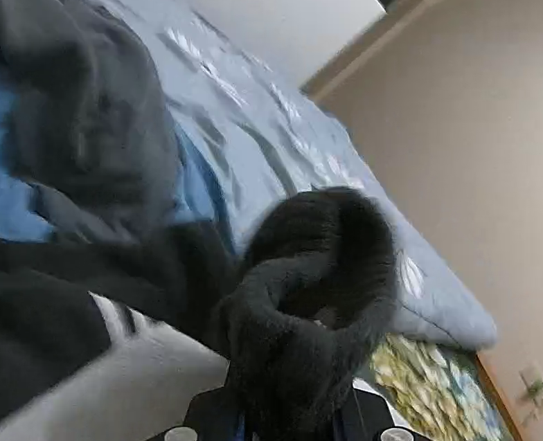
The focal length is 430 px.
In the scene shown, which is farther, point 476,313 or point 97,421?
point 476,313

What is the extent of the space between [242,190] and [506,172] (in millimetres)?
2095

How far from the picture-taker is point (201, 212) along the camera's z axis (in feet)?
1.14

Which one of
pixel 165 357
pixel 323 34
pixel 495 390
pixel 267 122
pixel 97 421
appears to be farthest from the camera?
pixel 323 34

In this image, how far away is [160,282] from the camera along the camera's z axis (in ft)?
0.82

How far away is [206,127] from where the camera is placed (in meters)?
0.48

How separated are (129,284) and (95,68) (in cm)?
15.3

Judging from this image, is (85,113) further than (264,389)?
Yes

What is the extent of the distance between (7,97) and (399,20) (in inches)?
123.90

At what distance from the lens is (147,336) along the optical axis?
0.700ft

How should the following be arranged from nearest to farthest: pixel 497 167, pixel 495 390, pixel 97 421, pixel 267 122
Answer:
pixel 97 421 → pixel 267 122 → pixel 495 390 → pixel 497 167

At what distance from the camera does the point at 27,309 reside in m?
0.17

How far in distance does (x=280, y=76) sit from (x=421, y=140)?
1.45m

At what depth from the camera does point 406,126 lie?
8.416 feet

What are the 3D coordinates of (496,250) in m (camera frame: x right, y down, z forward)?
(1.163, 0.149, 1.988)

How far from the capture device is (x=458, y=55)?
245.9 centimetres

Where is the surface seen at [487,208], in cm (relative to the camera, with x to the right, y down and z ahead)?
(115.8, -7.2, 208.6)

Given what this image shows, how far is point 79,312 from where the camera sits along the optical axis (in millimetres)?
193

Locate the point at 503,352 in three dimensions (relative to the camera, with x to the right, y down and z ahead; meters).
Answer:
(1.139, 0.638, 1.803)

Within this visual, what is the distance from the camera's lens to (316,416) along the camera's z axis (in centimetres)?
8.8

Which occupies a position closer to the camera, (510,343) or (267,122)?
(267,122)

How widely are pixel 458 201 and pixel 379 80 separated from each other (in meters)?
1.10

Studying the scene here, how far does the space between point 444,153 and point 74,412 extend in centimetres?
249.5
